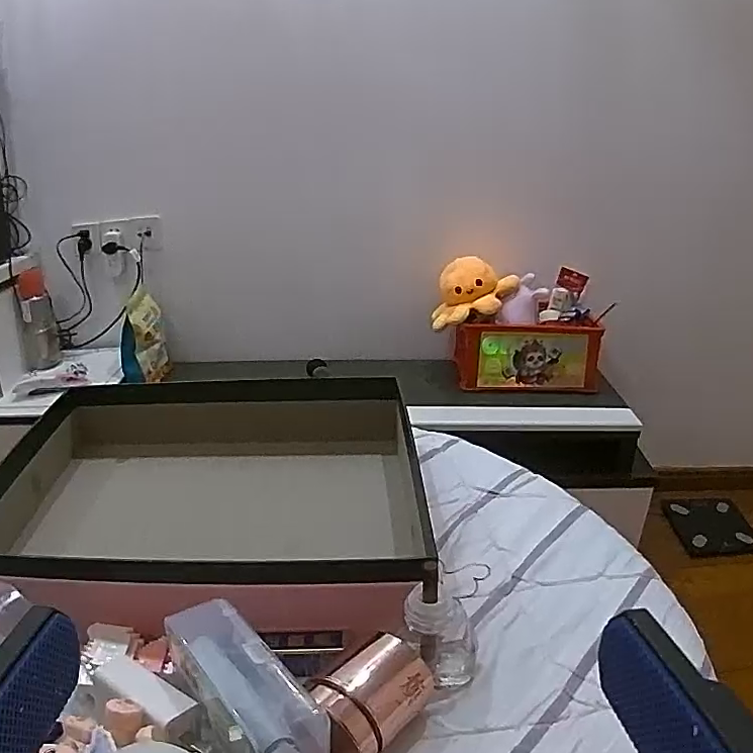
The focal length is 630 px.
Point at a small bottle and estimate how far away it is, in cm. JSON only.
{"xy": [445, 637], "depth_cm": 27.7}
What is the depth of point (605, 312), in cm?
149.7
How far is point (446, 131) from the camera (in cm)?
133.5
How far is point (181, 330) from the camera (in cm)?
158.4
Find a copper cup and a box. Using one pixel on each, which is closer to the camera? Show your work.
Copper cup: at (377, 691), depth ≈ 24.7 cm
Box: at (546, 359), depth ≈ 134.0 cm
Depths: 24.7 < 134.0
Answer: copper cup
